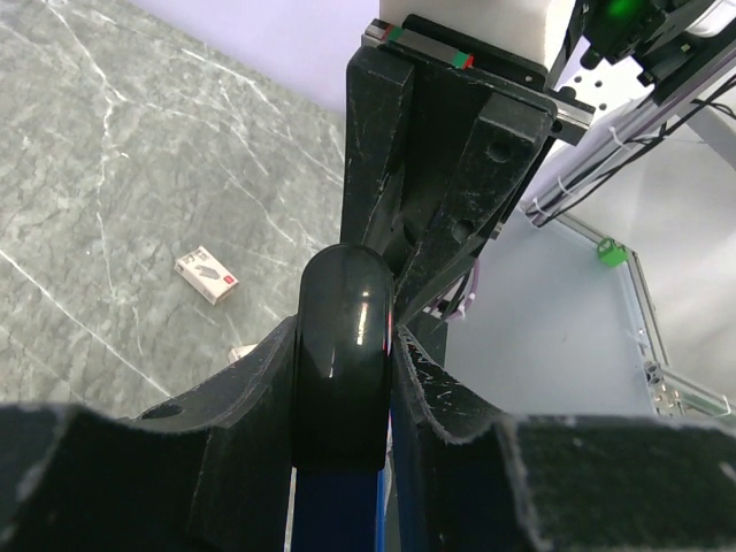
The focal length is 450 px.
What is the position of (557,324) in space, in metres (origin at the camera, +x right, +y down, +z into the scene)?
(0.283, 0.068, 0.666)

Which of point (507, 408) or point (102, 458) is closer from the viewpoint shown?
point (102, 458)

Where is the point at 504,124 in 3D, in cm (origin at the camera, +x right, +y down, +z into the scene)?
(4.1, -4.5, 13.2)

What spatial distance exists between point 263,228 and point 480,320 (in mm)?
299

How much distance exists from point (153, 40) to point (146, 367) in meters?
0.452

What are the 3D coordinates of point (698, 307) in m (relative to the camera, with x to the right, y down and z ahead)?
(0.802, 0.069, 1.075)

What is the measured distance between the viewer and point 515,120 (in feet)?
0.435

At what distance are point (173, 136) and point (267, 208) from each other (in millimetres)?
136

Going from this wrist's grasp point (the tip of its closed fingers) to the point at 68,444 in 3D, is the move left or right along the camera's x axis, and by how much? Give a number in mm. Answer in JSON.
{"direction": "left", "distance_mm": 16}

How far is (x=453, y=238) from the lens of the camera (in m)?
0.163

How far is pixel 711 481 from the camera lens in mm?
33

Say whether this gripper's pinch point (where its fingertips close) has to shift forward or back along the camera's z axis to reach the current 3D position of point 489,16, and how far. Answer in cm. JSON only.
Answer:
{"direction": "back", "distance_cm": 1.8}

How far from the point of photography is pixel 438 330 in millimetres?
544

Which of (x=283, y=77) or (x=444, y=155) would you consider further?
(x=283, y=77)

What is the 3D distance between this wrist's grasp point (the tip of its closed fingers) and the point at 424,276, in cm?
4.2

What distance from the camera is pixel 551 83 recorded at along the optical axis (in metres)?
0.162

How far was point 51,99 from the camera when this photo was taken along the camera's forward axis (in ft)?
1.527

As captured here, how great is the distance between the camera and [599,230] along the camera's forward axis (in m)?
0.903

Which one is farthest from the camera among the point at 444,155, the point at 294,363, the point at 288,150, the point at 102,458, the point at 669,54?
the point at 288,150

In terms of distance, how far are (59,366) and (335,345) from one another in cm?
32.3

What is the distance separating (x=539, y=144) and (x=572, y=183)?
665 millimetres

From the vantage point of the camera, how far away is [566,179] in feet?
2.402

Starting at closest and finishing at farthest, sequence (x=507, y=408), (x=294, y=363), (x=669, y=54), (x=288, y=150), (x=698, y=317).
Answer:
(x=294, y=363) < (x=669, y=54) < (x=507, y=408) < (x=288, y=150) < (x=698, y=317)

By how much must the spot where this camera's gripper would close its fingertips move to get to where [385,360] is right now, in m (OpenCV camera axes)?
(0.011, 0.005, -0.024)

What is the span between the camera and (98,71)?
514mm

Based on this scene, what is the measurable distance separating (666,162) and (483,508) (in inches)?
38.24
